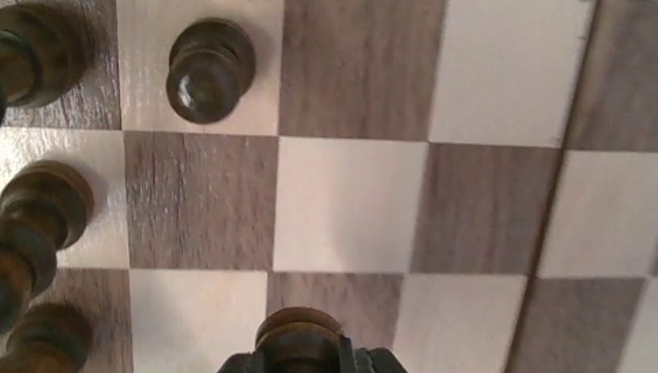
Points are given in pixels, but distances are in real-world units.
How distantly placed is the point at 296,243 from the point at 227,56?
0.162 feet

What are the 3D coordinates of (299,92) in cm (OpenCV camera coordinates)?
(-0.6, -1.8, 11.2)

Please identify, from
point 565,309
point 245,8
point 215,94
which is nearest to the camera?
point 215,94

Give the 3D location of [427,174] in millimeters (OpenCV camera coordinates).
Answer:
(20, -3, 122)

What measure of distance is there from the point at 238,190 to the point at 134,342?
44 millimetres

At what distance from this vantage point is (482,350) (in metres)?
0.14

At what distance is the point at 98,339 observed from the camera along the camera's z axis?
5.06 inches

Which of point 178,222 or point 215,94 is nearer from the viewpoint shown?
point 215,94

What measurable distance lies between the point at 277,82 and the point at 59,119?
42 mm

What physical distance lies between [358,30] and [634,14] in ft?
0.18

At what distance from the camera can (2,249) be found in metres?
0.09

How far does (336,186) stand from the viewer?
0.12 meters

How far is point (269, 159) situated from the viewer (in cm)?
11.6

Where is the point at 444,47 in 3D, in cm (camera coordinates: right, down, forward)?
(2.2, -2.6, 11.2)

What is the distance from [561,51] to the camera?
0.377 feet

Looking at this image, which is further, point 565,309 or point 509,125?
point 565,309

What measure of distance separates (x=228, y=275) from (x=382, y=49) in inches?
2.24

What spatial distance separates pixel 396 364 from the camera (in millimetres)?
85

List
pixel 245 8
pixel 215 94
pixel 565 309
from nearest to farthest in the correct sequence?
pixel 215 94 → pixel 245 8 → pixel 565 309

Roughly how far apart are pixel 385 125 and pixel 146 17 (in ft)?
0.16

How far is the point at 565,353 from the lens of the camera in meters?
0.15

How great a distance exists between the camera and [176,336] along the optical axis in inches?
5.14

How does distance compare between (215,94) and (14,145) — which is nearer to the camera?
(215,94)
